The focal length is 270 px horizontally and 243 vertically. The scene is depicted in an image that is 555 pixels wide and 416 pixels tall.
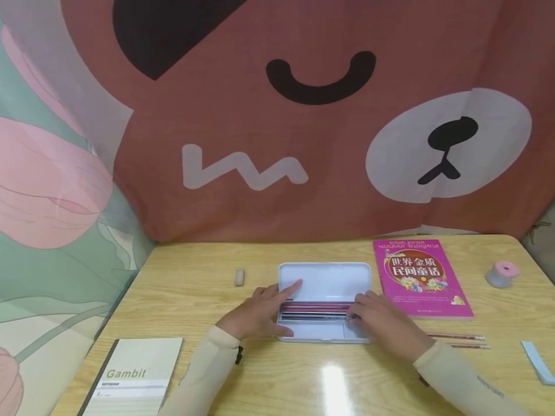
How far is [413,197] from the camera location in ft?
2.043

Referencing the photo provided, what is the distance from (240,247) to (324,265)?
0.903 ft

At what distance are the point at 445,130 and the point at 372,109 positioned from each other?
153mm

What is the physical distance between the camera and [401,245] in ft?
2.277

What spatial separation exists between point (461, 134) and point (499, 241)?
37.7 centimetres

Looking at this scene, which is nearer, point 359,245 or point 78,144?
point 78,144

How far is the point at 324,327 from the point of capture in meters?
0.549

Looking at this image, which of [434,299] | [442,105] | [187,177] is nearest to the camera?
[442,105]

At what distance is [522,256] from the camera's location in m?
0.633

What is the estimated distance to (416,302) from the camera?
563mm

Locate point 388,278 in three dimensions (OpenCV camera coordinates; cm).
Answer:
(26.0, 18.5, 62.6)

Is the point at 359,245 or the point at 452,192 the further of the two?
the point at 359,245

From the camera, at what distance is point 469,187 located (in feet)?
1.967

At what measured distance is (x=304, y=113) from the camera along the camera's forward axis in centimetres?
51.5

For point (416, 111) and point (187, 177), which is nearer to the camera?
point (416, 111)

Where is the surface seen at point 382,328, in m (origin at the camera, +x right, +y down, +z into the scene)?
(0.181, 0.230, 0.459)

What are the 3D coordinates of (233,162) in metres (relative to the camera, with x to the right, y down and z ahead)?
(-0.097, -0.113, 0.617)

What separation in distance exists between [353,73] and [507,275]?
0.561 metres

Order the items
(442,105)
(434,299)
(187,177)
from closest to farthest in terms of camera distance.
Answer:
(442,105), (434,299), (187,177)

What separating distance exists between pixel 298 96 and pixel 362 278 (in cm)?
43.1

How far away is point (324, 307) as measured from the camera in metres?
0.596

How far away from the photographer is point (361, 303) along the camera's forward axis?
0.522 meters

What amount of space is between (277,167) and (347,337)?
41.5 cm
